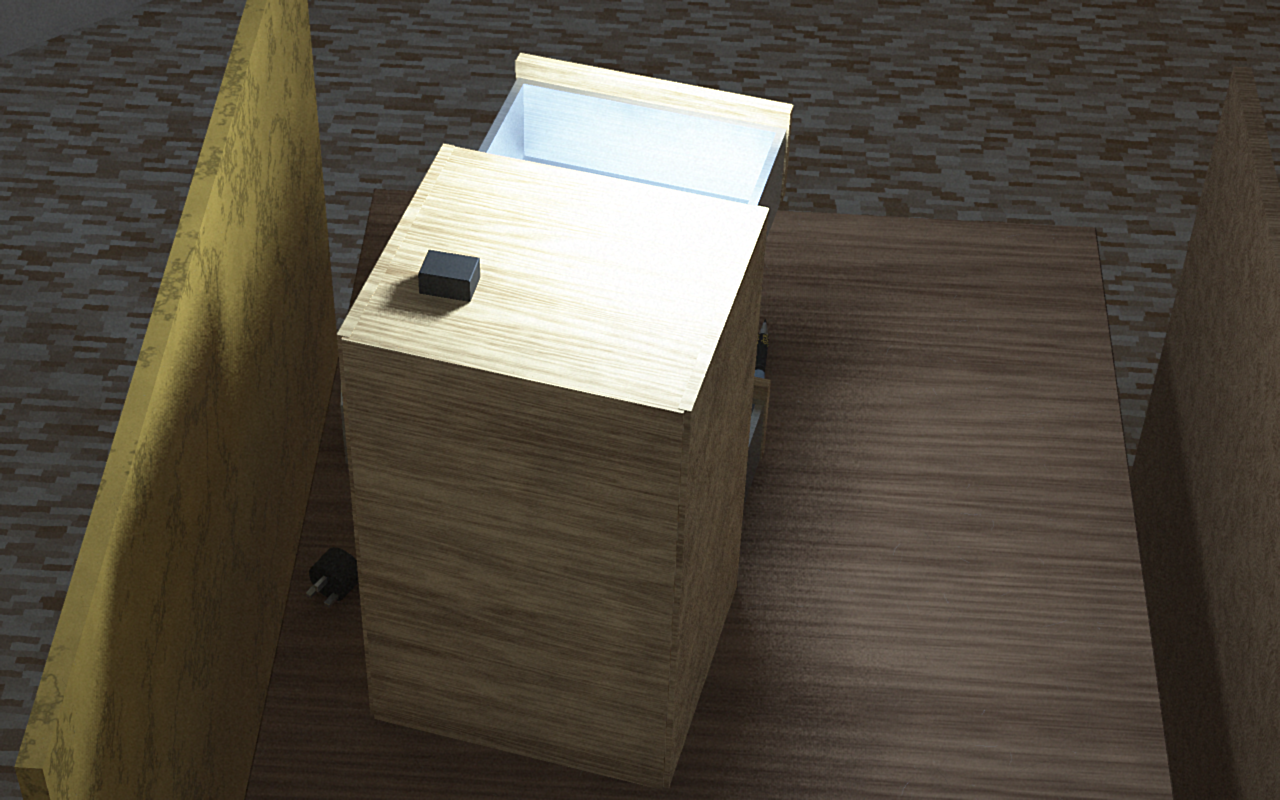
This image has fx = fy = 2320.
From the lens, the plug near x=333, y=575 is about 2.2 metres away.
Given the surface at x=595, y=54 and the block near x=449, y=275, the farther one from the lens is the surface at x=595, y=54.
The distance between the lens and the surface at x=519, y=73 is 2.1 metres.
Depth comparison of the surface at x=567, y=262 and the surface at x=737, y=556: the farther is the surface at x=737, y=556.
As far as I can tell, the surface at x=600, y=714 is 2.1 metres from the camera.
The range from the camera to the surface at x=257, y=762 is 2.1 metres.
The depth of the surface at x=1257, y=789 is 2.3 metres.
The distance separating the block near x=449, y=275 and the plug near x=333, y=575 is roughly 0.5 metres.
